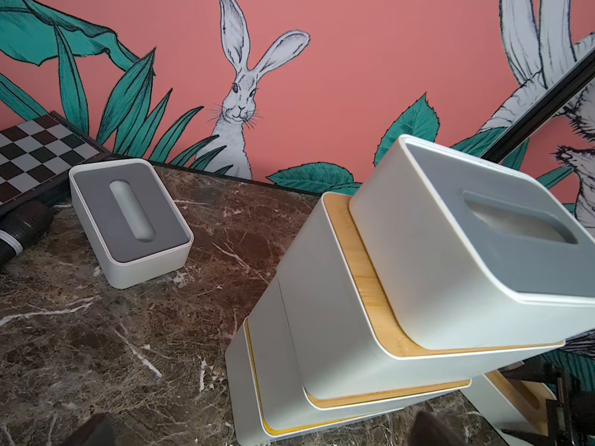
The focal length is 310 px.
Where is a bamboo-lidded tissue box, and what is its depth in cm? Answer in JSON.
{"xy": [494, 272], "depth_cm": 14.5}
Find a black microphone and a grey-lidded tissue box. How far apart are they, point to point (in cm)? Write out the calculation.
Black microphone: at (26, 223), depth: about 39.8 cm
Grey-lidded tissue box: at (141, 238), depth: about 43.4 cm
Difference in the image plane: about 13.6 cm
Depth difference = 43.4 - 39.8 = 3.6 cm
Total distance = sqrt(difference in the image plane^2 + depth difference^2) = sqrt(13.6^2 + 3.6^2) = 14.1 cm
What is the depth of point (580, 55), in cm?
62.4
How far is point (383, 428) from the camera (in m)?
0.465
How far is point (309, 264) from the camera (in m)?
0.243
